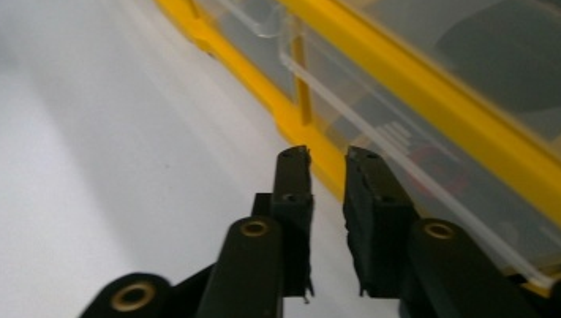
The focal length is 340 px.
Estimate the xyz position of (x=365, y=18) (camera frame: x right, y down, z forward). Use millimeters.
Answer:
(24, -40, 96)

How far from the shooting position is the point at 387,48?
0.314 ft

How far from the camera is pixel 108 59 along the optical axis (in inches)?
10.90

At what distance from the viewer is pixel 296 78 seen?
160 millimetres

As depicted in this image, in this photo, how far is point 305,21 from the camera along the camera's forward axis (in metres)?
0.116

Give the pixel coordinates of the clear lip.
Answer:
(368, 128)

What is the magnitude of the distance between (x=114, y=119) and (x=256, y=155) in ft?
0.365

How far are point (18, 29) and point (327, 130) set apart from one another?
30.6 centimetres

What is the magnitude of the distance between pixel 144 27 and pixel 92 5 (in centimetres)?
6.6

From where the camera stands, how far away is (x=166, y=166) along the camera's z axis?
225 mm

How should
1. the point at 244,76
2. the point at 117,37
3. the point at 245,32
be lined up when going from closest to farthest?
the point at 245,32, the point at 244,76, the point at 117,37

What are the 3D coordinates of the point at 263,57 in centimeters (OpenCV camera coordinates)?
(-1.0, -5.8, 19.6)

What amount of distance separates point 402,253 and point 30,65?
32.8 centimetres

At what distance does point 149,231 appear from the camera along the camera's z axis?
8.18 inches

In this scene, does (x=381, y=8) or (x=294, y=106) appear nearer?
(x=381, y=8)

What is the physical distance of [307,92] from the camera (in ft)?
0.556

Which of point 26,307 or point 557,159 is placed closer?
point 557,159

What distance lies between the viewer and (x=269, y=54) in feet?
0.608
